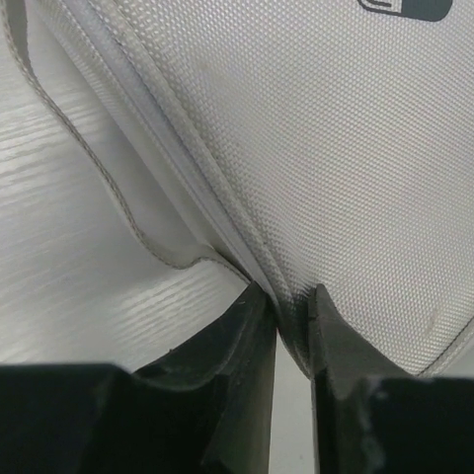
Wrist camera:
Please report the distance between the fingertips and the bag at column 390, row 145.
=> ~6.3 centimeters.
